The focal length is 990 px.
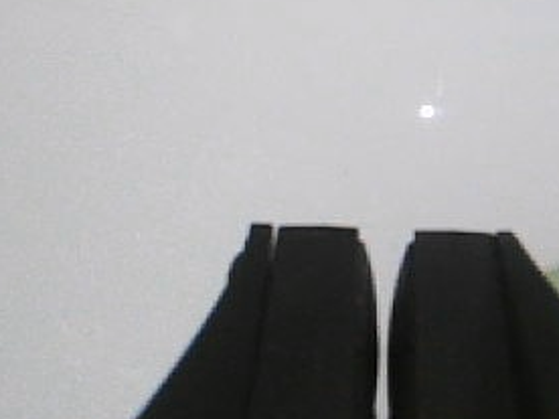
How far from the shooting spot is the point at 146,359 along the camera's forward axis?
1.478ft

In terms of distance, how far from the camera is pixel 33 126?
0.567m

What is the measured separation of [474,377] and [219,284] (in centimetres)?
39.5

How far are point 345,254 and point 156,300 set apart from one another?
14.67 inches

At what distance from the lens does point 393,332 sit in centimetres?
10.6

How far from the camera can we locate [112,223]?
512 mm

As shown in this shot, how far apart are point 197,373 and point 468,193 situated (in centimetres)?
45.6

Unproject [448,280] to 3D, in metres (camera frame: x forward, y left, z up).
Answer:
(0.107, -0.018, -0.008)

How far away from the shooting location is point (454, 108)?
590mm

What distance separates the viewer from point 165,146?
557 millimetres

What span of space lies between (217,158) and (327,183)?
0.062 metres

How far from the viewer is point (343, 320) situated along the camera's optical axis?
0.098 meters

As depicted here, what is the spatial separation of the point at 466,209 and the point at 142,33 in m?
0.247

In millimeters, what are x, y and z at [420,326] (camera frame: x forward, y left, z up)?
(99, -14, -11)

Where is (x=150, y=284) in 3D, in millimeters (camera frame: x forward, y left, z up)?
(483, 59, -34)

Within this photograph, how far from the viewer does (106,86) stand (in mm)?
598

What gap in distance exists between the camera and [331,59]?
624mm
